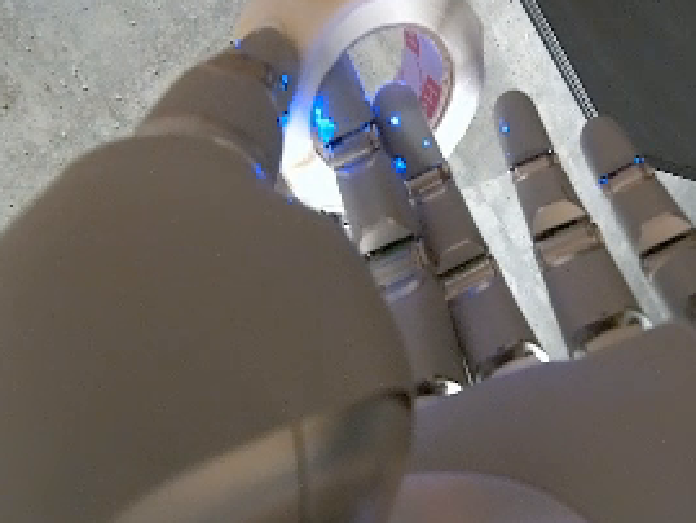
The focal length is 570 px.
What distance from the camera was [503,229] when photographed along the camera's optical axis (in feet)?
3.56

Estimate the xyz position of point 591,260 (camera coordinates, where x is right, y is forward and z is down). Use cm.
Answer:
(5.3, 11.9, 0.0)

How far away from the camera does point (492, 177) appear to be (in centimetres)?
105.0

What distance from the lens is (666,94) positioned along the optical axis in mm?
783

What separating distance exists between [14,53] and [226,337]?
868 mm

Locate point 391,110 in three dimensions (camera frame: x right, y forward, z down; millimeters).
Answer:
(12, 143, -35)

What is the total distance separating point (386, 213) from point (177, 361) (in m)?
0.09

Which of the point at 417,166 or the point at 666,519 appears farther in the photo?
the point at 417,166

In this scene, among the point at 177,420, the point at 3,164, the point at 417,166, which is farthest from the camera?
the point at 3,164

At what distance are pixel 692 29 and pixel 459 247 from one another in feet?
2.34

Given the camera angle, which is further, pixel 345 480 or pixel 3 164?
pixel 3 164

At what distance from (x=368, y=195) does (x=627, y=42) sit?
79.6 centimetres

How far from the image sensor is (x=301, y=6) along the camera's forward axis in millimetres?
133

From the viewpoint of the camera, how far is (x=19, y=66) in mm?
787

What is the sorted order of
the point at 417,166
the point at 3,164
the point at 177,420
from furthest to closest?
1. the point at 3,164
2. the point at 417,166
3. the point at 177,420

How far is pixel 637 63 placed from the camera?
78.4 cm

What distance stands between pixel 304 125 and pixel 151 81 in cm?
76.8

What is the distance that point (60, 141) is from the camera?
827 millimetres

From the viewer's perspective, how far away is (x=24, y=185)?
83.2 centimetres

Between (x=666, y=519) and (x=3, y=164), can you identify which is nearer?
(x=666, y=519)

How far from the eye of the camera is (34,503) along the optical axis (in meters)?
0.05

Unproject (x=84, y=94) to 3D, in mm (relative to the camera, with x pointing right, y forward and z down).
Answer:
(-341, 817, -206)
